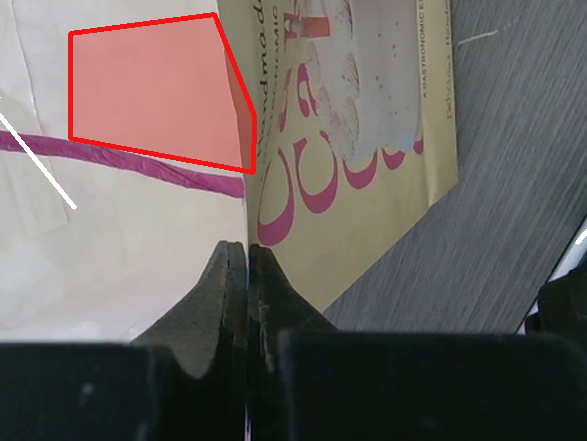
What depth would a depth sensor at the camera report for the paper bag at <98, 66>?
About 187 millimetres

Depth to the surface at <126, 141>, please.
About 188 millimetres

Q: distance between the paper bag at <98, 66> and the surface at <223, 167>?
About 65 millimetres

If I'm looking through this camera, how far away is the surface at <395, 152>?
About 168 millimetres

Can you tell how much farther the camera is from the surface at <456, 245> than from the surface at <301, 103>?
About 261 millimetres

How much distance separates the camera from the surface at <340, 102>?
About 134 millimetres

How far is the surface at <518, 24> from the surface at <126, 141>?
About 244 millimetres

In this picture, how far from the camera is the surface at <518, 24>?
About 306 millimetres

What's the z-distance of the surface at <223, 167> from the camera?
About 175 millimetres

